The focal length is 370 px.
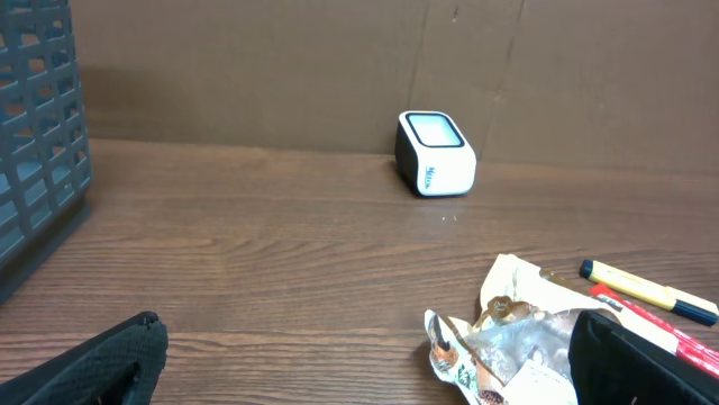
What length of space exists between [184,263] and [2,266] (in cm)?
12.6

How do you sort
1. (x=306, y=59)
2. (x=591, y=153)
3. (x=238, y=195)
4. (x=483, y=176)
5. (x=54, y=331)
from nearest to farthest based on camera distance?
(x=54, y=331)
(x=238, y=195)
(x=306, y=59)
(x=483, y=176)
(x=591, y=153)

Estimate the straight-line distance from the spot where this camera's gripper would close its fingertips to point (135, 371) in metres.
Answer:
0.052

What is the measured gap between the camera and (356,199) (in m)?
0.488

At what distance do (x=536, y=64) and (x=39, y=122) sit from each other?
63.3cm

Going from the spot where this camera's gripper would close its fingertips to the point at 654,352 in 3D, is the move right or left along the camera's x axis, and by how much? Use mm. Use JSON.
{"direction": "right", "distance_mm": 56}

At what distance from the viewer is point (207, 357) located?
265 mm

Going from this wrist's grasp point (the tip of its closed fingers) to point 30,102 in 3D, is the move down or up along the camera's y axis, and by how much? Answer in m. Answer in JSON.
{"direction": "up", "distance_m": 0.111}

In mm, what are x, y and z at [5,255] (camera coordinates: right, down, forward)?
(-268, 39, 271)

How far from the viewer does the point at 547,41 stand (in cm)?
56.4

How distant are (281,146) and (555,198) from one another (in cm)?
44.4

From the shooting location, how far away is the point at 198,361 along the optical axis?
0.262 m

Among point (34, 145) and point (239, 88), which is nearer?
point (34, 145)

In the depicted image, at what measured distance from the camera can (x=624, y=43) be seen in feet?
1.890

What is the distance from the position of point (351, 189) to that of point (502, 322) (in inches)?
10.99

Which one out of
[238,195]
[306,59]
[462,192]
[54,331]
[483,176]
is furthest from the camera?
[483,176]

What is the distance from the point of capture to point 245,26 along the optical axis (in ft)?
1.717

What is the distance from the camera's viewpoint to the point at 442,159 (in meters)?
0.488

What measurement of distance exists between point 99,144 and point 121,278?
1.102 ft

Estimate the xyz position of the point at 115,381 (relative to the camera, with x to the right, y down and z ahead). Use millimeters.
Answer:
(-51, 37, 74)

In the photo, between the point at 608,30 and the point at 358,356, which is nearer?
the point at 358,356

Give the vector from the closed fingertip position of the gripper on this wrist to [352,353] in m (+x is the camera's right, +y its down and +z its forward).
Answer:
(-0.007, 0.082, 0.186)

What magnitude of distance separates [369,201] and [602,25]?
0.461 metres

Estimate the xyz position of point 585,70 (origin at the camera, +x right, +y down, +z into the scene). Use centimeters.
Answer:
(36.7, -21.9, 59.3)

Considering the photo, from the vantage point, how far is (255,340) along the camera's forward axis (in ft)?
0.928

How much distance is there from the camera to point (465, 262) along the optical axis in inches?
15.52
